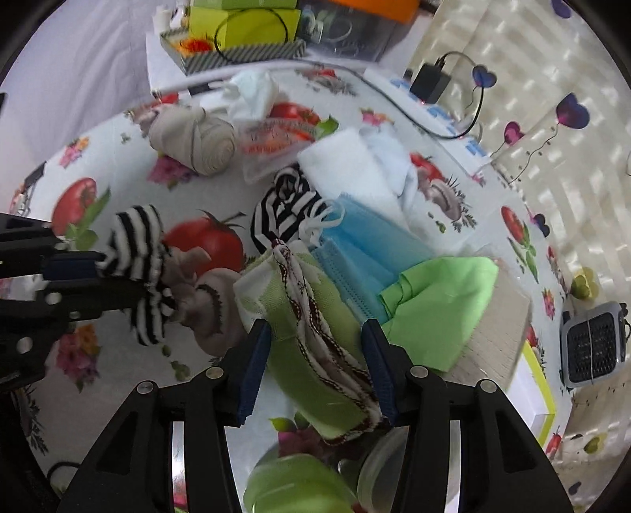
Seen from the camera, pixel 360,155 lies further off than the light green cloth at 438,304 by about 2.0 cm.
The distance between the camera and the white folded cloth at 351,170 comes out to 15.1 cm.
For pixel 325,272 versus pixel 378,445, closer to the camera is pixel 378,445.
The range from the camera to pixel 326,213 is 13.7 cm.
The distance of pixel 360,155 from the white folded cloth at 351,170 is about 1.4 cm.
Looking through the camera, pixel 351,88 is about 30.2 cm away.
